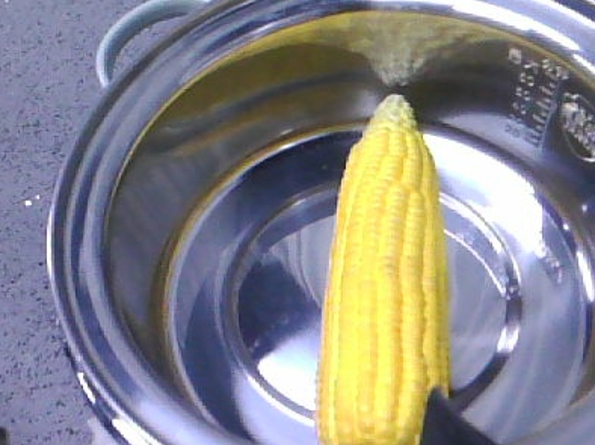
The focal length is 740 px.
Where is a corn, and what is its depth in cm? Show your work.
Position in the image: (382, 364)
Opposite edges: (330, 279), (446, 286)
Span in the image = √((446 − 330)² + (286 − 279)²) = 116 px
Real span ≈ 4.5 cm
Distance = focal length × real span ÷ span in the image = 740 × 4.5 ÷ 116 = 28.7 cm
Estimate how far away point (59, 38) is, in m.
0.538
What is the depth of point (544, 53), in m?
0.296
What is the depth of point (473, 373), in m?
0.318
